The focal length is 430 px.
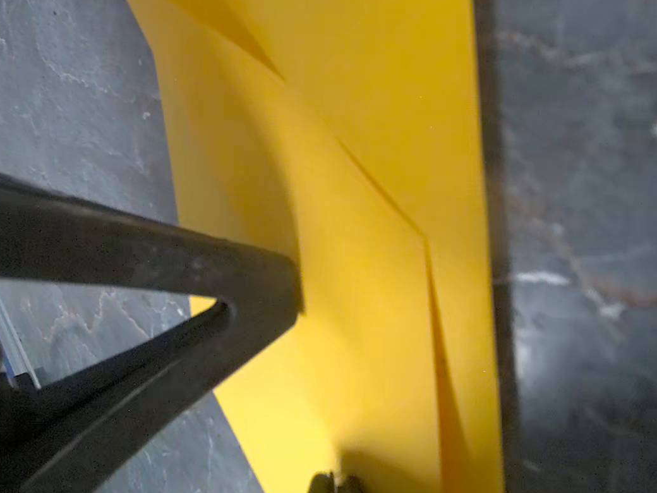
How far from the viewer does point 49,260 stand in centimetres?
6.4

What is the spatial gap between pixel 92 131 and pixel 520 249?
165 mm

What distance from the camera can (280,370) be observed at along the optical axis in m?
0.105

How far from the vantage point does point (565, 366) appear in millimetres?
59

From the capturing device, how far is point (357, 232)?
0.078m

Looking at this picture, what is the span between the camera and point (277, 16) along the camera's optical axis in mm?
83

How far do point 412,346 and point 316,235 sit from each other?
1.12 inches

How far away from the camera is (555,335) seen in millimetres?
59

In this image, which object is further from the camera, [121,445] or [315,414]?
[315,414]

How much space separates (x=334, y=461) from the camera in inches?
3.75

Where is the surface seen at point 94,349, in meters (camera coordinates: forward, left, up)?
(0.215, 0.116, -0.048)

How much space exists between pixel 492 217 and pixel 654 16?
2.8 cm

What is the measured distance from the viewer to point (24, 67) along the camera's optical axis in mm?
216

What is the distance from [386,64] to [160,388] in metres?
0.066

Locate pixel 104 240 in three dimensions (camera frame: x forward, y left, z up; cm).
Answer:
(6.9, 3.6, 0.1)

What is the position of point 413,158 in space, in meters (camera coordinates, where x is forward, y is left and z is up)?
(0.068, -0.014, 0.013)

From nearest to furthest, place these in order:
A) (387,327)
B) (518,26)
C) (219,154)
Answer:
(518,26)
(387,327)
(219,154)

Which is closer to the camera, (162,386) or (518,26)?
(518,26)

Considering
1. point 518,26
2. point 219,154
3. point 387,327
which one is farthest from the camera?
point 219,154

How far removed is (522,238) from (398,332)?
0.027 metres

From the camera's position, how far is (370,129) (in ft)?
0.238

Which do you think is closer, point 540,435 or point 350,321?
point 540,435
